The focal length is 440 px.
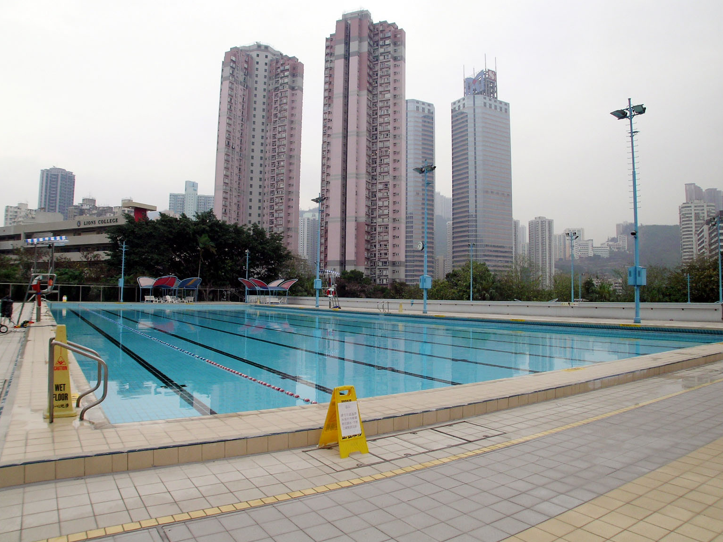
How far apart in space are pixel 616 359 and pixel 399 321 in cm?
1213

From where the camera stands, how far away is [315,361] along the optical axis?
954 cm

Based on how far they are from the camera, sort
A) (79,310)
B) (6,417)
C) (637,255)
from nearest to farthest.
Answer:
(6,417)
(637,255)
(79,310)

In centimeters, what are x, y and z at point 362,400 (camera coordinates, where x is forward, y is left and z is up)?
(503, -1, -148)

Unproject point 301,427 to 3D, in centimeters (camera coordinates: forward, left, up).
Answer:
(384, 52, -137)

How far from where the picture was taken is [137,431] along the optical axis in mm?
3715

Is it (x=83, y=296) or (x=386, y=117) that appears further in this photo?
(x=386, y=117)

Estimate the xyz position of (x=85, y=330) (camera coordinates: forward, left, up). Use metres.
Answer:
(14.57, 9.15, -1.96)

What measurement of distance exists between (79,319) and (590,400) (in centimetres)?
1974

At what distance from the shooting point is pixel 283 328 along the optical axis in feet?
55.9

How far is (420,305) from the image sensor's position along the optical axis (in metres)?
28.5

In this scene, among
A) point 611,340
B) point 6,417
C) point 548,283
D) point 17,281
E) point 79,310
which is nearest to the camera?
point 6,417

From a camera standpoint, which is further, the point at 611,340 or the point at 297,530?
the point at 611,340

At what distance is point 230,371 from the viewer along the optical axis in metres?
8.25

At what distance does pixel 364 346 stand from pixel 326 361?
8.64ft

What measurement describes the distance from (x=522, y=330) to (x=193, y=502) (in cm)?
1538

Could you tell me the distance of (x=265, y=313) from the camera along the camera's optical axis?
26.5m

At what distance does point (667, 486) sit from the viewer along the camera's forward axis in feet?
9.50

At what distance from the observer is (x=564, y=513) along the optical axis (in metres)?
2.54

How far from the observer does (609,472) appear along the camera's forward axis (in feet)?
10.3

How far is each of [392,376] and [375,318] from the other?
48.0 ft

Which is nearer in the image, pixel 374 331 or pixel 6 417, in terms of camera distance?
pixel 6 417

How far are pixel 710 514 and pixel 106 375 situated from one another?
453 cm
